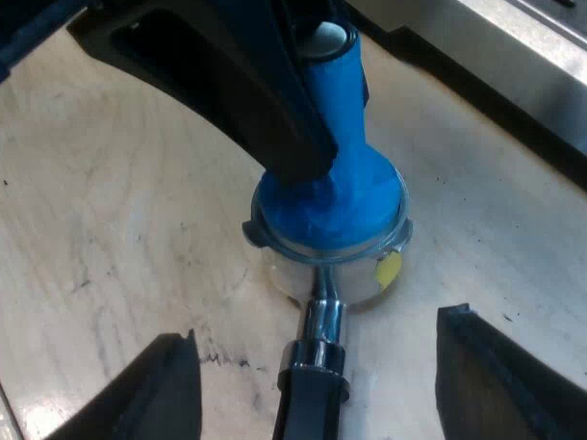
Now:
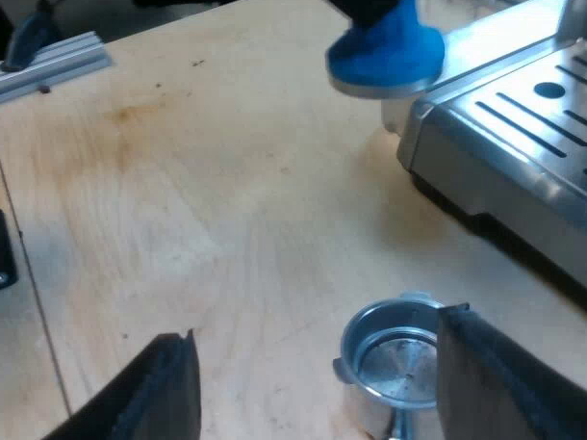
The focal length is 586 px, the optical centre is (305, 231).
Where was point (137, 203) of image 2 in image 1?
hidden
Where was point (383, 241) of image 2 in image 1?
hidden
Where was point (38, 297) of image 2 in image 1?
out of view
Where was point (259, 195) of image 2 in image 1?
hidden
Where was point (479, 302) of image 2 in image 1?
[397, 127]
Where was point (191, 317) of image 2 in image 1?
[80, 159]
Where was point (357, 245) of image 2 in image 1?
hidden
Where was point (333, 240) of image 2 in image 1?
hidden
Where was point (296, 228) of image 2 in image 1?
hidden
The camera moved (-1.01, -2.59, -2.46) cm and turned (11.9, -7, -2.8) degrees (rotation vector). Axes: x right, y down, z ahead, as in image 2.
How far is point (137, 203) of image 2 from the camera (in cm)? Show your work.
Same point in image 1: hidden, so can't triangulate
Depth ≈ 40.5 cm
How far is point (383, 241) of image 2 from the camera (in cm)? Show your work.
Same point in image 1: hidden, so can't triangulate
Depth ≈ 35.4 cm
